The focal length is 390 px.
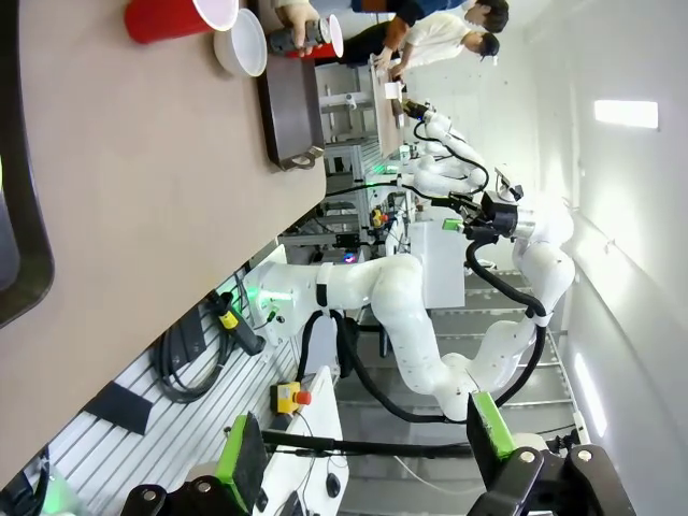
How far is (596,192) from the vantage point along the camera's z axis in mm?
2992

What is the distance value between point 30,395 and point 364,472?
9.253 ft

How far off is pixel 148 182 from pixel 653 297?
3045 mm

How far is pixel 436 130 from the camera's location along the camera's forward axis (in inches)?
82.77

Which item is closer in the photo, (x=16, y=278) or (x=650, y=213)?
(x=16, y=278)

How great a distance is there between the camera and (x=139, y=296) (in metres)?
0.45

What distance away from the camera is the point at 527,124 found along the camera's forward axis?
13.729 ft

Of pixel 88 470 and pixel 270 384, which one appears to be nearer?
pixel 88 470

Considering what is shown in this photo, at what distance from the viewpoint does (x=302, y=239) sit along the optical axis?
7.630 feet

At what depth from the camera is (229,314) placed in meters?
0.70

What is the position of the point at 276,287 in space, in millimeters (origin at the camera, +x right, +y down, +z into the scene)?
(-129, 47, 852)

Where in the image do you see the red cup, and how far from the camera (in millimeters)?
[176, 16], 333 millimeters

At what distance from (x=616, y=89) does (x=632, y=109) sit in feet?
1.09

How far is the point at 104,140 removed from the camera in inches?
14.83

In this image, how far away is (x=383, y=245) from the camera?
2464 mm

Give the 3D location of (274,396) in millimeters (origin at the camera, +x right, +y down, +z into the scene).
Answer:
(-156, 334, 958)

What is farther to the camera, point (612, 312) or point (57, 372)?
point (612, 312)

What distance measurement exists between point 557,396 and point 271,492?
335.6cm
